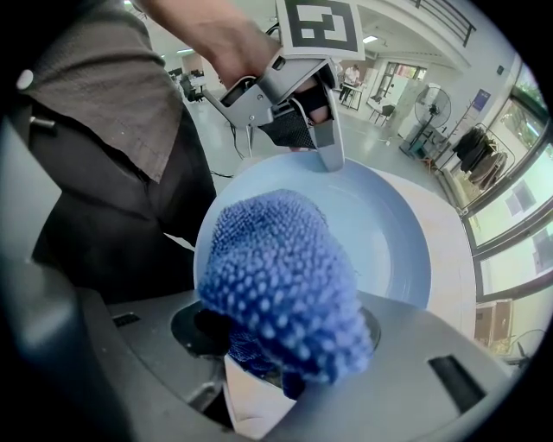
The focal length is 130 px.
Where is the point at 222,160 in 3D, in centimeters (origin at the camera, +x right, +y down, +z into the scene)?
(-61.8, -67.3, 138.4)

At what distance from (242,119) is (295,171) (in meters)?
0.087

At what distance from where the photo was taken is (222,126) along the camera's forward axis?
176.0 cm

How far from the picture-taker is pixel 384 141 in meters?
1.817

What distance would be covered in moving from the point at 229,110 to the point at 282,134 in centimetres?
7.2

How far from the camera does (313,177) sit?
0.484 ft

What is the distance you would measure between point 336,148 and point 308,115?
0.049 metres

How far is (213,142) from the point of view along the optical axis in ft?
5.105

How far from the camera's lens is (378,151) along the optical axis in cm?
159.6

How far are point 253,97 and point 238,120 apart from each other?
31mm

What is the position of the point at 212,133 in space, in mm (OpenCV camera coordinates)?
(-963, -1283, 1661)

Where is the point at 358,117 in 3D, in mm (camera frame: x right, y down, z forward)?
(1923, -2342, 2297)

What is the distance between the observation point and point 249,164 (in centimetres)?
19.0

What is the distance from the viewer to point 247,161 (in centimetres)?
19.3

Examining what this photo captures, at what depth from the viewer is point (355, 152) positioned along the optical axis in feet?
4.956

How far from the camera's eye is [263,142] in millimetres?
1581
